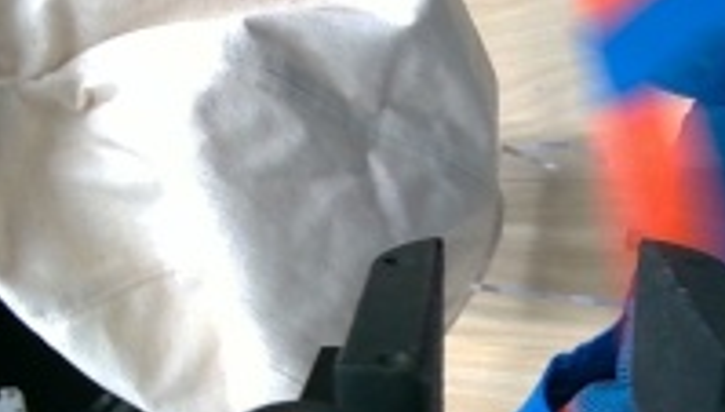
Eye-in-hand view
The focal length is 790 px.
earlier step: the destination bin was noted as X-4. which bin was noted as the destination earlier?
the destination bin was X-4.
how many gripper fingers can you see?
two fingers
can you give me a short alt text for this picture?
a gripper hovers by some crumpled pale fabric, with a blurry blue and orange item off to the right.
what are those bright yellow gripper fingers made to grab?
the gripper fingers aren't yellow, they're black or very dark, and i can't tell what they're made to grab.
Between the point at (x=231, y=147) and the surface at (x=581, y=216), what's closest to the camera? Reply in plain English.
Going with the point at (x=231, y=147).
